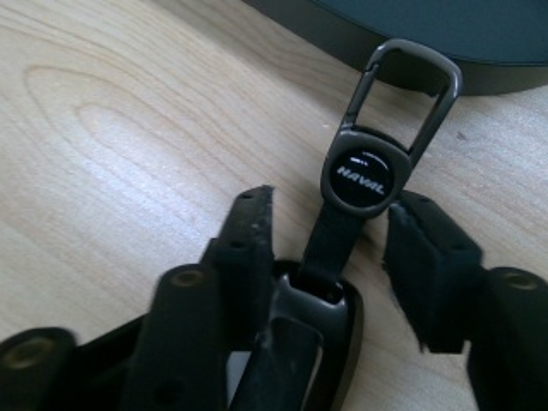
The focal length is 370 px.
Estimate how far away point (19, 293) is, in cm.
12.5
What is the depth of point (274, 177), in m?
0.118
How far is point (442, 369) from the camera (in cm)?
11.7
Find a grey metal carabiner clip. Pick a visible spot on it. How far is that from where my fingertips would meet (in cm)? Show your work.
Where the fingertips would meet: pixel (330, 227), depth ≈ 11.2 cm
Grey metal carabiner clip: pixel (370, 163), depth ≈ 8.9 cm
Ahead = object depth − fingertip depth = 8.9 − 11.2 = -2.3 cm
Right of the fingertips ≈ 0.8 cm
Down from the fingertips ≈ -1.7 cm
Straight-line distance = √(ahead² + right² + down²) = √((-2.3)² + 0.8² + (-1.7)²) = 3.0 cm
